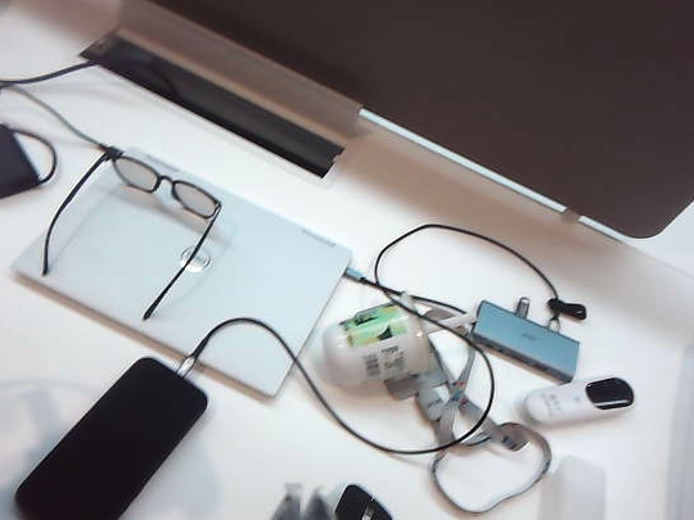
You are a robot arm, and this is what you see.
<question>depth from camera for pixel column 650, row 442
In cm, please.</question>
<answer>63.9cm</answer>
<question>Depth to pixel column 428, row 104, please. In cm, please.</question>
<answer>77.1cm</answer>
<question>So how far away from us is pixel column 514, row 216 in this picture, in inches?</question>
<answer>31.4in</answer>
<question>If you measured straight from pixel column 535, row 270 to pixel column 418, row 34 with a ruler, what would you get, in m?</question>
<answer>0.326m</answer>
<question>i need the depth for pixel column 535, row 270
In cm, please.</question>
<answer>74.8cm</answer>
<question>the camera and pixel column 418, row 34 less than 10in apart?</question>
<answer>no</answer>
